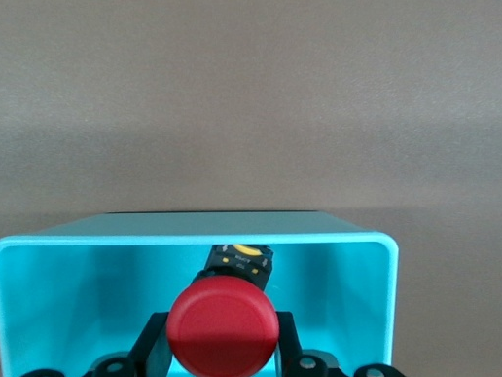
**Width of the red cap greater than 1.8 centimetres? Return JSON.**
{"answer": true}

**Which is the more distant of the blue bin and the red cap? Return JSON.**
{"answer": "blue bin"}

